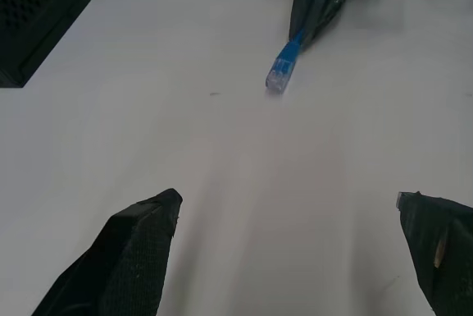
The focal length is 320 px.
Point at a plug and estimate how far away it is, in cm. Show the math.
Pixel: (279, 70)
Edge pixels: (276, 57), (294, 65)
Size in pixels = √((294 − 276)² + (65 − 57)²) = 20 px
Actual size ≈ 1.3 cm
Distance = focal length × actual size ÷ size in pixels = 320 × 1.3 ÷ 20 = 20.8 cm
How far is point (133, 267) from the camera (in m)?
0.069
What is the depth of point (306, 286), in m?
0.136
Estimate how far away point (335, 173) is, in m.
0.166
